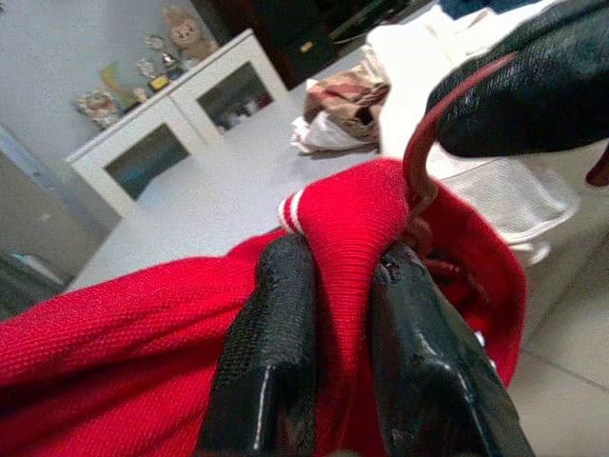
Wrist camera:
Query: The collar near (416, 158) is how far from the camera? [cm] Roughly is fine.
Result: 10 centimeters
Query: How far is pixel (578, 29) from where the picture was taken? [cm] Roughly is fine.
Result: 8 centimeters
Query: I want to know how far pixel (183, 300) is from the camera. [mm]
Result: 89 millimeters
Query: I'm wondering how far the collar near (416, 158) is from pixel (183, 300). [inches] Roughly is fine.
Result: 3 inches
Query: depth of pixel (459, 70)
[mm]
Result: 99 millimeters
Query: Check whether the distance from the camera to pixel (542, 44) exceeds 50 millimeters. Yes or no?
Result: yes
